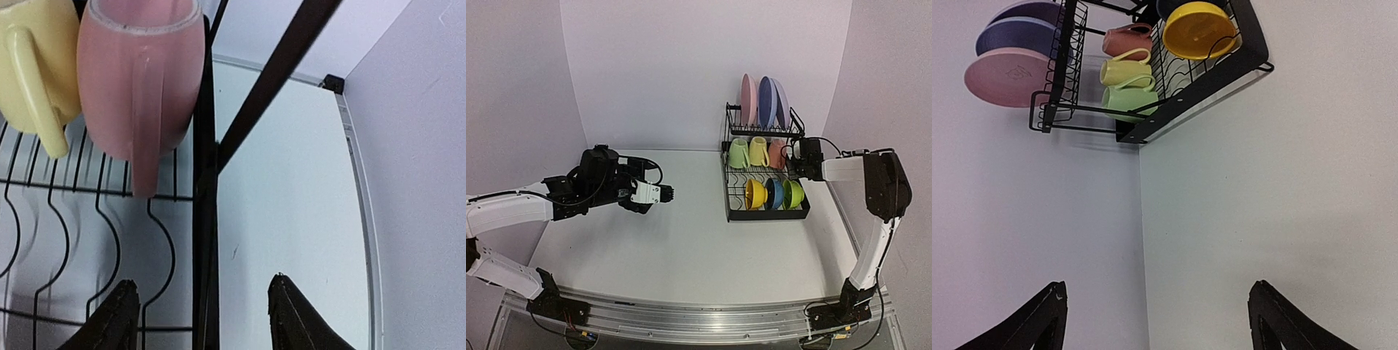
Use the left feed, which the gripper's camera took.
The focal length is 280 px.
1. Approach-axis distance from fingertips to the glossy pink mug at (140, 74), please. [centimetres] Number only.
7.0
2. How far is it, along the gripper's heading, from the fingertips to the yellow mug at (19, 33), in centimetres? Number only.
7.1
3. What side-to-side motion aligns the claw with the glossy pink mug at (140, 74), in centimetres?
2.9 left
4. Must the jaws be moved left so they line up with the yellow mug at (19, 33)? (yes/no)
yes
